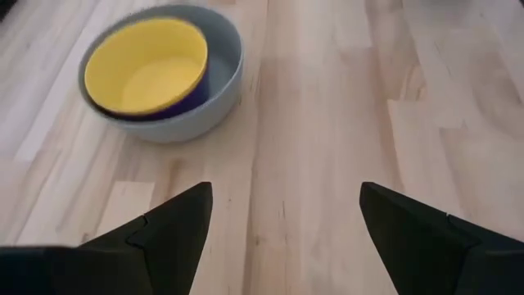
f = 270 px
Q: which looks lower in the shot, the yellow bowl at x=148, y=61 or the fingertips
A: The fingertips are lower in the shot.
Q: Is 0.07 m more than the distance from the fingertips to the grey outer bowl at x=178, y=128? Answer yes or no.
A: no
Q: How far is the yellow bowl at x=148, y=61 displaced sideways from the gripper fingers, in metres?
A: The lateral move that lines the hand up with the yellow bowl at x=148, y=61 is 0.138 m left.
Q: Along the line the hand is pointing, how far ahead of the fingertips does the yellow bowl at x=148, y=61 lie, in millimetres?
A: The gripper's remaining advance to be level with the yellow bowl at x=148, y=61 is 208 mm.
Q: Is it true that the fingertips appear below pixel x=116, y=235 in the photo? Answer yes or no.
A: No.
